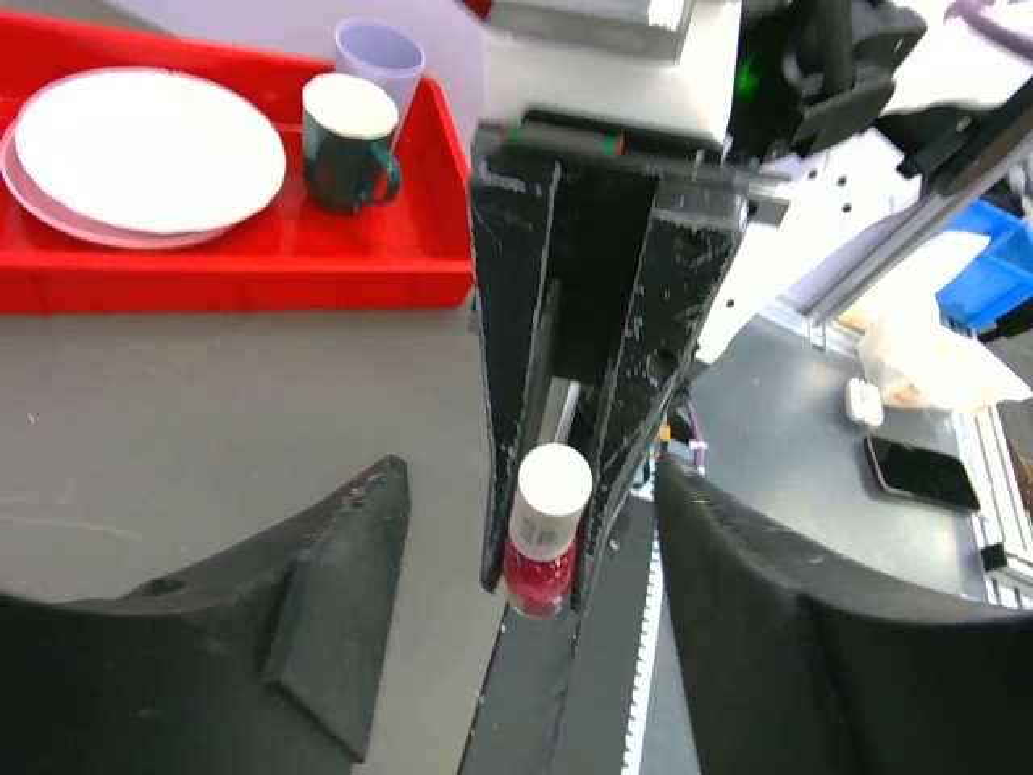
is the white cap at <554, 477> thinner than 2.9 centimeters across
yes
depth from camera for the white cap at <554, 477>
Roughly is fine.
13 centimeters from the camera.
